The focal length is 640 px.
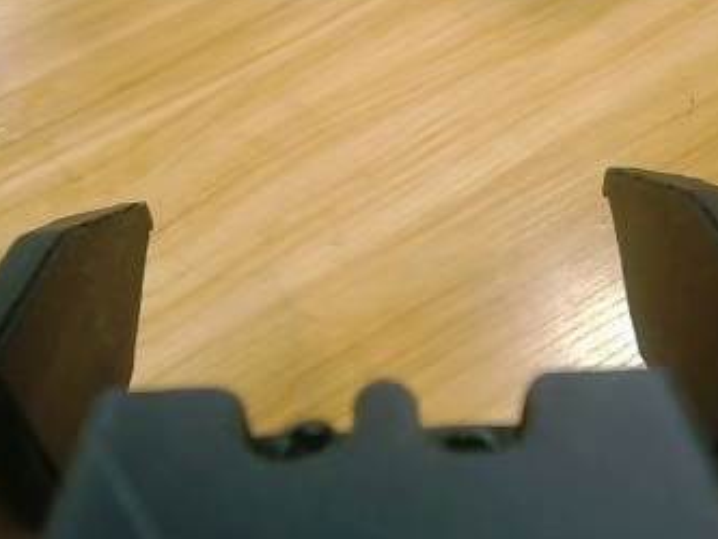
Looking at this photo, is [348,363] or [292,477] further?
[348,363]

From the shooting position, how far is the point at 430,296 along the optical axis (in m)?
0.240

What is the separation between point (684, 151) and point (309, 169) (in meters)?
0.151

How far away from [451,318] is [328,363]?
4.8 centimetres

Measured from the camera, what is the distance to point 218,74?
0.851ft

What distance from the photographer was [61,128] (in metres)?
0.253

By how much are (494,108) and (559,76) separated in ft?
0.103

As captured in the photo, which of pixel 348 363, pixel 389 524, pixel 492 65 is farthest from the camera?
pixel 492 65

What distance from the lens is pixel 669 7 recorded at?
26.9 cm

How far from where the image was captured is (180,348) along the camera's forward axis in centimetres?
23.4

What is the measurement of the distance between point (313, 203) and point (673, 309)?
0.542 ft

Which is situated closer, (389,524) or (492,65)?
(389,524)

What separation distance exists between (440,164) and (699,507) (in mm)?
213

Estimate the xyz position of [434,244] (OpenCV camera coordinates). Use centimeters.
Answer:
(2.9, -1.0, 24.5)

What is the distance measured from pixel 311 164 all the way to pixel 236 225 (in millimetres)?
38

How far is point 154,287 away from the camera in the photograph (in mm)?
240

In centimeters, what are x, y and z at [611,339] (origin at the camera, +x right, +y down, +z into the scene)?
(9.4, 2.6, 23.7)

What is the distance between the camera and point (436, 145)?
0.254 meters

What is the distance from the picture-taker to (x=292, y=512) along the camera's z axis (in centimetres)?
4.9

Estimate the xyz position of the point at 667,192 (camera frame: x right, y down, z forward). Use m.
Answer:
(0.050, -0.012, 0.102)

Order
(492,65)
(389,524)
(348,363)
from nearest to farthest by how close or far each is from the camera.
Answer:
1. (389,524)
2. (348,363)
3. (492,65)

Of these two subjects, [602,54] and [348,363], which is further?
[602,54]

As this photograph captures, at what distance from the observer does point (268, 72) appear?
0.853ft
